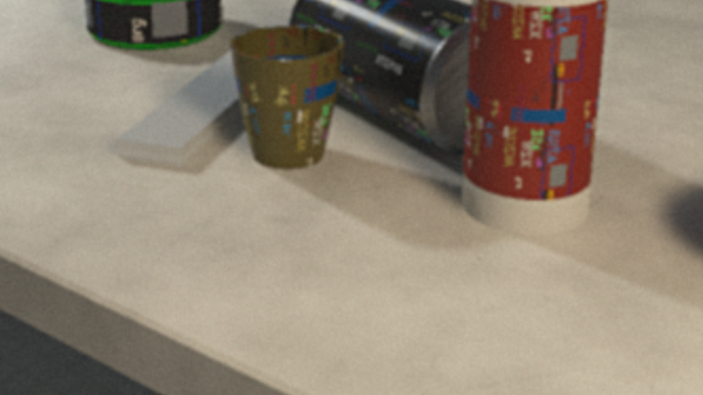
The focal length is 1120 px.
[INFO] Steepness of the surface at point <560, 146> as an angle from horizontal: 90 deg
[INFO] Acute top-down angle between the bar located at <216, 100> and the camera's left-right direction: 73 deg
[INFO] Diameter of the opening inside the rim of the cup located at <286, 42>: 4.7 cm
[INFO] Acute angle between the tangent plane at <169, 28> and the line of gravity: 0 deg
